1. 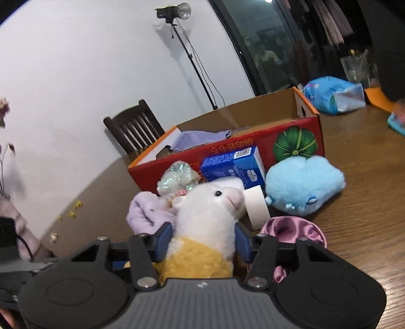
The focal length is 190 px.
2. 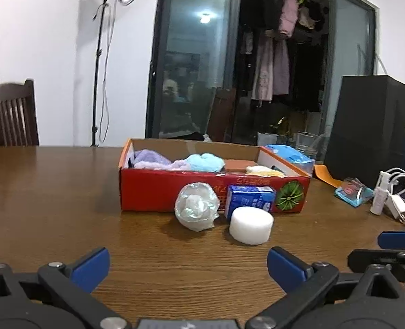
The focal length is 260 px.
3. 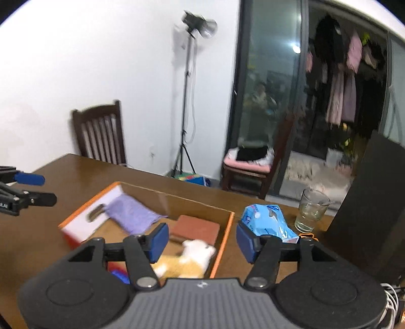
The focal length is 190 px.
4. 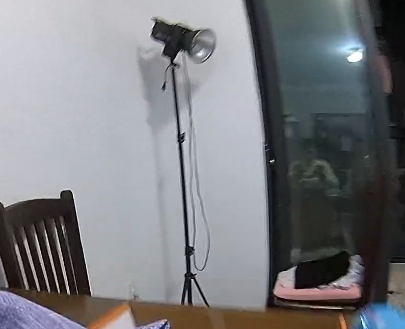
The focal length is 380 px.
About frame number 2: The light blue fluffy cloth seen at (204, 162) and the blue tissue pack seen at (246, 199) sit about 17 cm from each other.
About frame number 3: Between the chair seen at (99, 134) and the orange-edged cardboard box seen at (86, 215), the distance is 76 cm.
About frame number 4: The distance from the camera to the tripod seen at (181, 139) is 183 cm.
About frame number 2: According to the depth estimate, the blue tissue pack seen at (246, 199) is 37 cm from the camera.
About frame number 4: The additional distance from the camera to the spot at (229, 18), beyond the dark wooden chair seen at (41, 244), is 86 cm.
